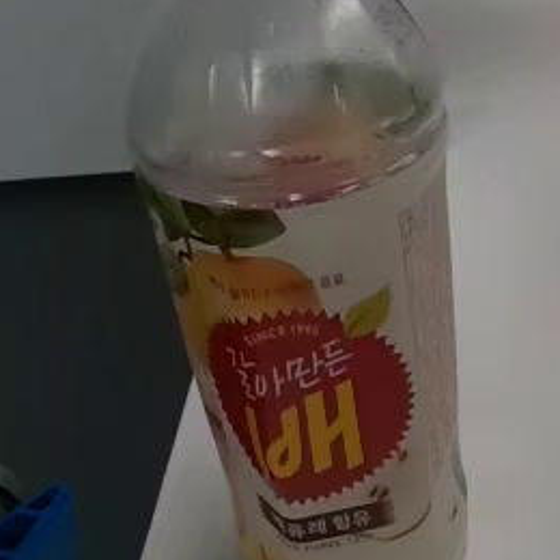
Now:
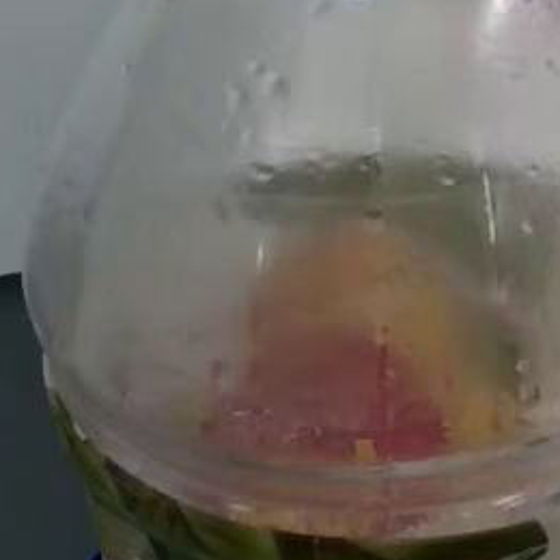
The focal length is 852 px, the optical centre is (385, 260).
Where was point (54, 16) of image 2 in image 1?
out of view
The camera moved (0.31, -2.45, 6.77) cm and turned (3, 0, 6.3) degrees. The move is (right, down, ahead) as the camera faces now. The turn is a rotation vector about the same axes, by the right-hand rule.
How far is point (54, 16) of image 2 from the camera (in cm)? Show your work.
Same point in image 1: out of view, so can't triangulate
Estimated depth ≈ 150.5 cm
